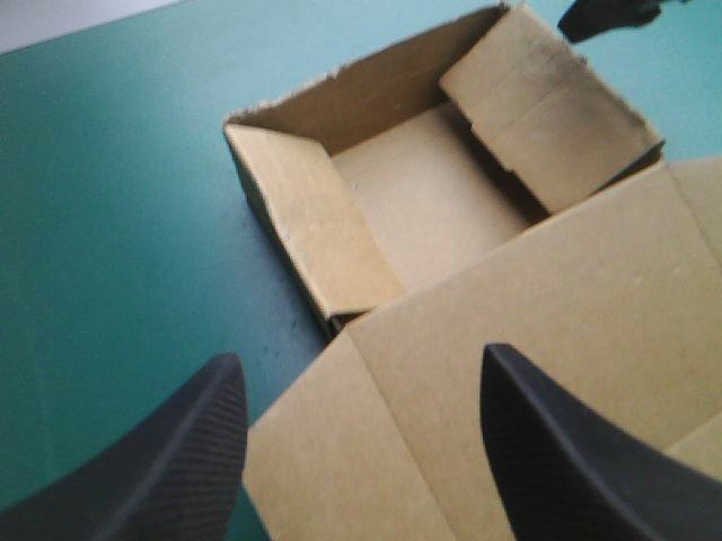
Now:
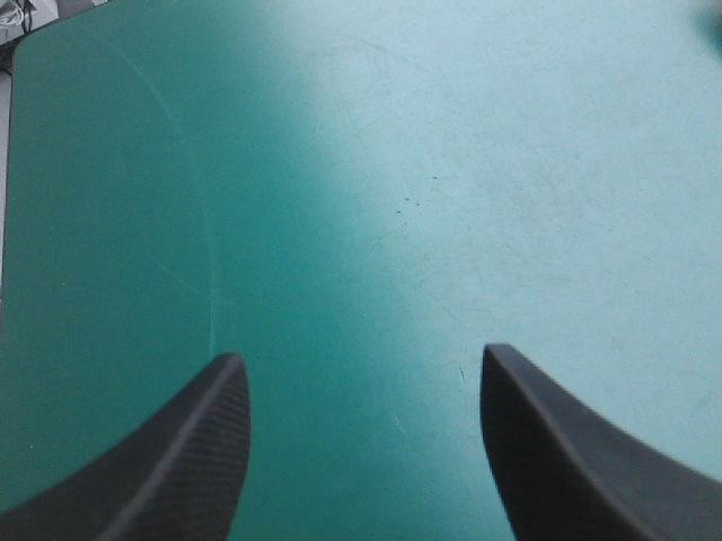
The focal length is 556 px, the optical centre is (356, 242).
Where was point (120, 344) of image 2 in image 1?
out of view
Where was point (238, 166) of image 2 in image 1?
[73, 317]
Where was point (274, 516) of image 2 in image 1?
out of view
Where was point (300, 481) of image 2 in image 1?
out of view
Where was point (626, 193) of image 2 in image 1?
hidden
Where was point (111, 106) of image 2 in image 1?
out of view
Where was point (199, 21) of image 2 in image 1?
[21, 128]
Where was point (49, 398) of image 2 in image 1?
out of view
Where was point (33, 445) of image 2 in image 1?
out of view
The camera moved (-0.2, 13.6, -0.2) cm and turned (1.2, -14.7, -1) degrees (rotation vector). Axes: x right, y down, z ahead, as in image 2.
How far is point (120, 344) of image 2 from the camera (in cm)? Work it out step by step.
In image 1: out of view, so can't triangulate
Estimated depth ≈ 43.8 cm
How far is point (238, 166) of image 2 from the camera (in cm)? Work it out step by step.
In image 1: (73, 317)
Lens distortion: small
Corrected for the turn = (73, 317) rotated by (-1.2, 14.7, 1) degrees = (233, 318)
Shift in y = 318 − 166 = 152 px
Pixels from centre = 318 − 242 = 76 px
Depth = (focal length × move down − pixels from centre × move ahead) ÷ shift = (556 × 13.6 − 76 × (-0.2)) ÷ 152 = (7561.6 − (-15.2)) ÷ 152 = 7576.8 ÷ 152 = 49.8 cm
